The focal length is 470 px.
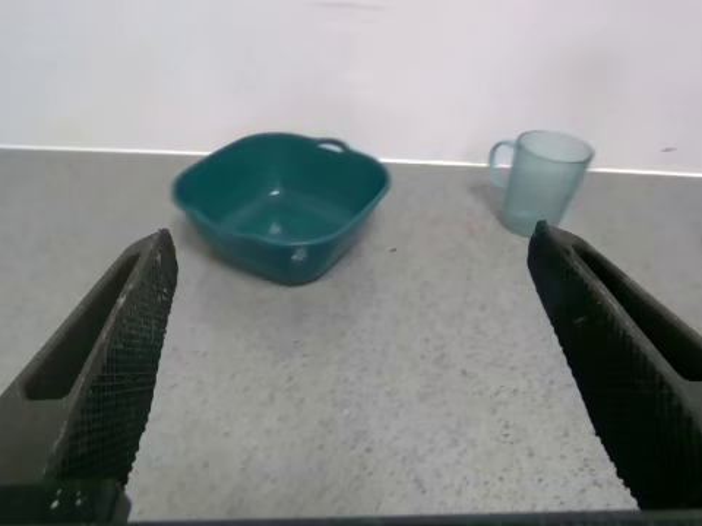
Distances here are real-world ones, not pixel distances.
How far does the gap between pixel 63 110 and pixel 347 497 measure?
688 mm

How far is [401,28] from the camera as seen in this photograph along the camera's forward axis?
62.7 centimetres

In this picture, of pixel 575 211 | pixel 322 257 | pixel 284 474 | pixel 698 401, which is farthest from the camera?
pixel 575 211

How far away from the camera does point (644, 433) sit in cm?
8.2

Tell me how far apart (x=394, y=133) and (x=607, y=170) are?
1.101 ft

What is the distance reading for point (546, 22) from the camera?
2.049ft

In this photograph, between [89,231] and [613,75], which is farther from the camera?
[613,75]

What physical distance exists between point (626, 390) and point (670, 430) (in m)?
0.01

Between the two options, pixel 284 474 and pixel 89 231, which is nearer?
pixel 284 474

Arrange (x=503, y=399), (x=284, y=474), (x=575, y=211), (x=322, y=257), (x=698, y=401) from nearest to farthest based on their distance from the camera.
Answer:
(x=698, y=401), (x=284, y=474), (x=503, y=399), (x=322, y=257), (x=575, y=211)

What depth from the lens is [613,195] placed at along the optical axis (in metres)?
0.70

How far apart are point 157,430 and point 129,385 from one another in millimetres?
320

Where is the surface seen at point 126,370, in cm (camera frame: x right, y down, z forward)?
(-4.2, 2.0, 8.5)

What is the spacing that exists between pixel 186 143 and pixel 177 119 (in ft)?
0.13

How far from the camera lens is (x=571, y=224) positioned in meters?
0.63

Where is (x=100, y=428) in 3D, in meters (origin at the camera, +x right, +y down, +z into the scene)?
(-0.041, 0.027, 0.074)

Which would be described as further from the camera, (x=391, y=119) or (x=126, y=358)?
(x=391, y=119)

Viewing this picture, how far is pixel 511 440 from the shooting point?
38.5cm

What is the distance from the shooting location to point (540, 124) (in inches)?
27.88

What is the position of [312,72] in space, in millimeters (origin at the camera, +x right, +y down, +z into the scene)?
(-55, -268, 660)

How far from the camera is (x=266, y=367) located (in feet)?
1.38

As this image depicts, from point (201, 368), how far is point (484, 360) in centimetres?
26.0

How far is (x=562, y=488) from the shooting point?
0.36 m
